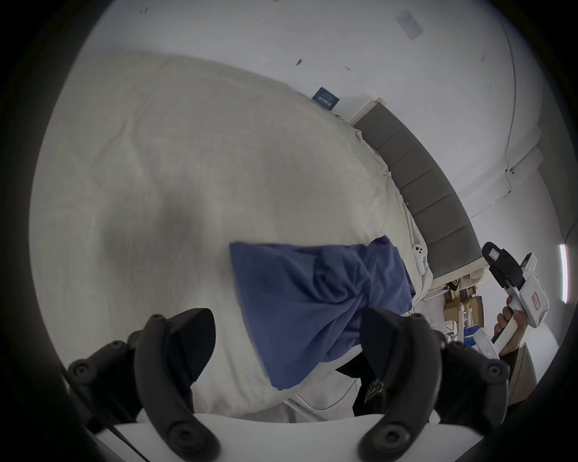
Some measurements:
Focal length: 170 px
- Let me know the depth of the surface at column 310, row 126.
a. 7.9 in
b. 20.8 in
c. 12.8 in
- b. 20.8 in
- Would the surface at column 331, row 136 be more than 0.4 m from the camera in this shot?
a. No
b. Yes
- b. Yes
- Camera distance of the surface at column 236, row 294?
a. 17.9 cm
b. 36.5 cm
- a. 17.9 cm
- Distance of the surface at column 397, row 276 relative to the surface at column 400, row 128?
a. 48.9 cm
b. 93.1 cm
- b. 93.1 cm
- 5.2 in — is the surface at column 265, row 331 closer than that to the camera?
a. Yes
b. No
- b. No
